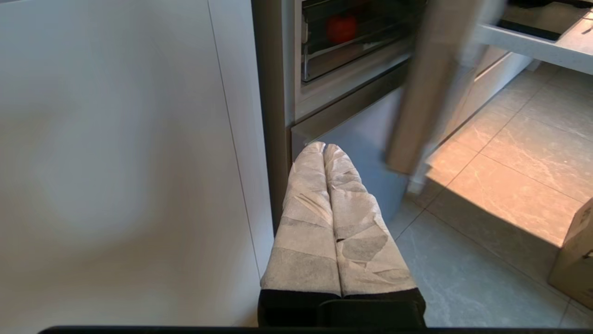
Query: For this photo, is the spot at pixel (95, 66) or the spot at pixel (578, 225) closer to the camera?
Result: the spot at pixel (95, 66)
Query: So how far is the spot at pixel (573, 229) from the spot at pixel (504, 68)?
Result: ~1.01 metres
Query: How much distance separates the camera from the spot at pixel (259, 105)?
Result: ~0.52 metres
